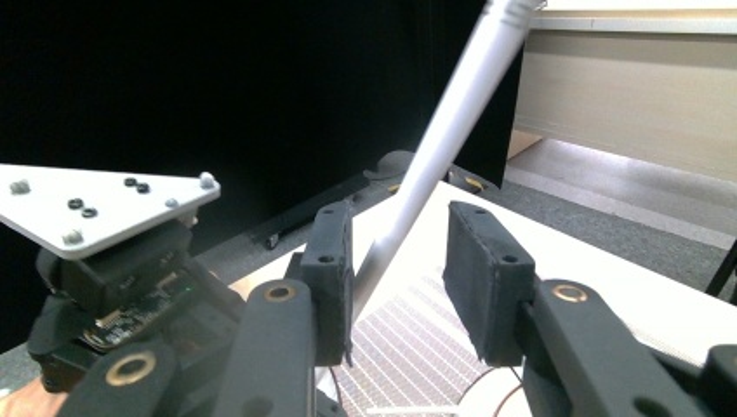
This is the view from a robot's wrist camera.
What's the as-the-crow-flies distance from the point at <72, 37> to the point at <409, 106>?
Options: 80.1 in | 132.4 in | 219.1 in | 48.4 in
48.4 in
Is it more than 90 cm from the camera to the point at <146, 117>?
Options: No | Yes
Yes
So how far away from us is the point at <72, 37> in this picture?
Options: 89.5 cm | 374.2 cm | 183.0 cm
89.5 cm
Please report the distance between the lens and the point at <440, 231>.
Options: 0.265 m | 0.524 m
0.524 m
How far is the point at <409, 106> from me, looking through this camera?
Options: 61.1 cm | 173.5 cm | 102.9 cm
173.5 cm
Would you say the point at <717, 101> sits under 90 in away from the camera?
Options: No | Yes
Yes
